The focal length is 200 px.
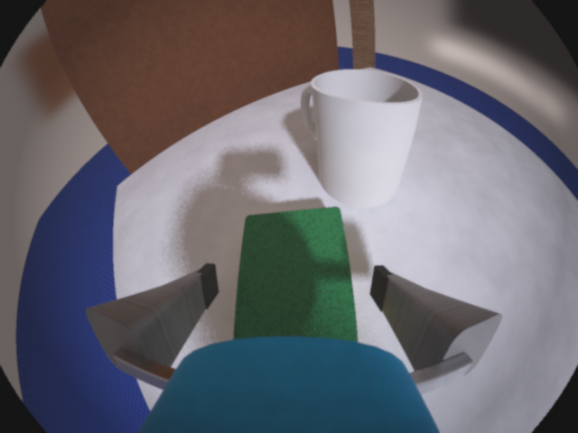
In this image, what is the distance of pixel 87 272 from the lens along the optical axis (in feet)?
3.187

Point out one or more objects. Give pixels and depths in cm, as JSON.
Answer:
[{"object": "sponge", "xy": [295, 277], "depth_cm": 12.3}, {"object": "mug", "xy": [361, 133], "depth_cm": 12.1}]

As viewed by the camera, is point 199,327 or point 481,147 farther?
point 481,147

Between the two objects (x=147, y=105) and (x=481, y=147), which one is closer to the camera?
(x=481, y=147)

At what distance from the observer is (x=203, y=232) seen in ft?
0.643

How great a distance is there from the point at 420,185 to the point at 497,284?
0.135m

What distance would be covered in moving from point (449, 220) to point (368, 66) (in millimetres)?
2453

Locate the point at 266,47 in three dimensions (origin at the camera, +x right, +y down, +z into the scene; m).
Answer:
(-0.061, -0.465, 0.417)

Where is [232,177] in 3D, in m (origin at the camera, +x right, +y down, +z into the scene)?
(-0.069, -0.048, 0.238)

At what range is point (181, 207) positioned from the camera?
225mm

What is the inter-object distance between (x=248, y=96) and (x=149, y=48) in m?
0.313

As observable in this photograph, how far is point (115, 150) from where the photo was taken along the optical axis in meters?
0.359

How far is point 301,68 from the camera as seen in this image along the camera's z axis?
516 millimetres

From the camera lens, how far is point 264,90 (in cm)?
51.2

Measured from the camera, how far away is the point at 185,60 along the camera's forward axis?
0.334 metres

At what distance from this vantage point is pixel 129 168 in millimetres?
415

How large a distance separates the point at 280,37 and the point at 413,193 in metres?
0.553

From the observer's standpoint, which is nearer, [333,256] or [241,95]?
[333,256]
